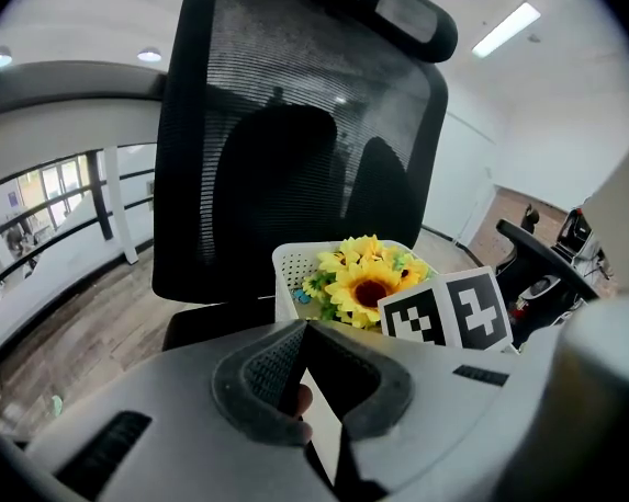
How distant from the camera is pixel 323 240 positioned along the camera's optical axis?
251mm

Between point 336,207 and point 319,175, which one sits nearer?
point 319,175

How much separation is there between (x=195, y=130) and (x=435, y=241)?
10.888ft

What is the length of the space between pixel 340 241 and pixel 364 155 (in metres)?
0.134

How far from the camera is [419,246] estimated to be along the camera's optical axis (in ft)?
6.995

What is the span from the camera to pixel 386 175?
243 mm

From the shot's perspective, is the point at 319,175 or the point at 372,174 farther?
the point at 372,174

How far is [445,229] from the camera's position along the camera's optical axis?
2.870m

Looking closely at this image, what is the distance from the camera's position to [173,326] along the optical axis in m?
0.193

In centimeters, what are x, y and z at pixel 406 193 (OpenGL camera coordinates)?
(17.2, 10.5, -27.7)

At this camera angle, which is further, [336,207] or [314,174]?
[336,207]

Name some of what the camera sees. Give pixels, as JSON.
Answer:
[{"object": "flowers", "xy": [369, 284]}, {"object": "basket", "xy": [287, 280]}]

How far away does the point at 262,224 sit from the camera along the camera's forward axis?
19.6 centimetres

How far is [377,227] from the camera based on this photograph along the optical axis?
0.284 metres

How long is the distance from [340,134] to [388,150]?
92mm

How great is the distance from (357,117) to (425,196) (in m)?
0.220

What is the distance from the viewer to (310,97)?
0.144m

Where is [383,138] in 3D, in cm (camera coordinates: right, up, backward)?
(10.7, 16.9, -21.1)
